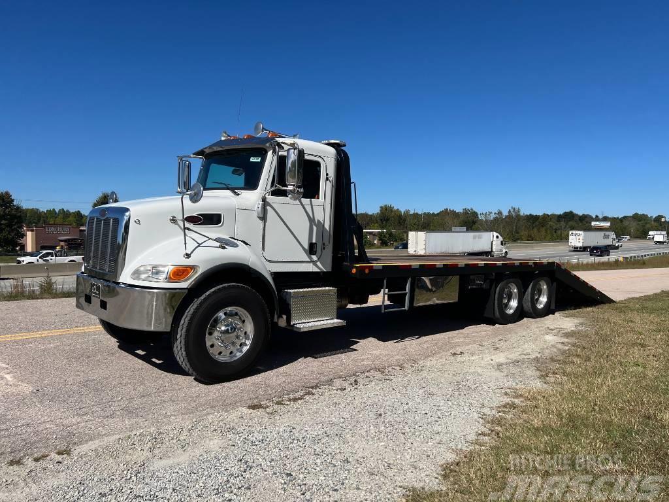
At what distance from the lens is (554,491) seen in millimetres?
3100

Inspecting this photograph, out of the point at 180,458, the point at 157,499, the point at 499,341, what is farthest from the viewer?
the point at 499,341

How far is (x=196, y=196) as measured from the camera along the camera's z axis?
5070mm

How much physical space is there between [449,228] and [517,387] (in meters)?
61.3

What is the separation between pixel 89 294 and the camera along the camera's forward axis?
562 centimetres

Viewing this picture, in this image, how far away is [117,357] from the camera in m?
6.21

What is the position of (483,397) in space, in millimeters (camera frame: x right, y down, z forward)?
(1493, 1473, 5012)

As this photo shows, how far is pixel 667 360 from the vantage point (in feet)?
21.4

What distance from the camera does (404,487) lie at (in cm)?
317

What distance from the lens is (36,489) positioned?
3076 mm

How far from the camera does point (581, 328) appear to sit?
918cm

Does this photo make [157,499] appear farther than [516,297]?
No

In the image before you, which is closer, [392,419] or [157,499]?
[157,499]

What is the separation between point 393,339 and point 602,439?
4226mm

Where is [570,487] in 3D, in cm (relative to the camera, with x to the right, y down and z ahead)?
(149, 149, 314)

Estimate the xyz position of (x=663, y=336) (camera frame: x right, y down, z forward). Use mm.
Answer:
(5388, 1407, 8172)

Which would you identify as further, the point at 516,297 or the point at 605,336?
the point at 516,297

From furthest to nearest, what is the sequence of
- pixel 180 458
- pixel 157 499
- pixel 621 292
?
pixel 621 292
pixel 180 458
pixel 157 499

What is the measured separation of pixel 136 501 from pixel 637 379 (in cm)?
526

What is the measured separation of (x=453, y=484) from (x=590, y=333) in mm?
6563

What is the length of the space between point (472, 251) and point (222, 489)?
32507 millimetres

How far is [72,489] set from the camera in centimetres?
307

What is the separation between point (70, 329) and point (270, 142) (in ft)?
14.5
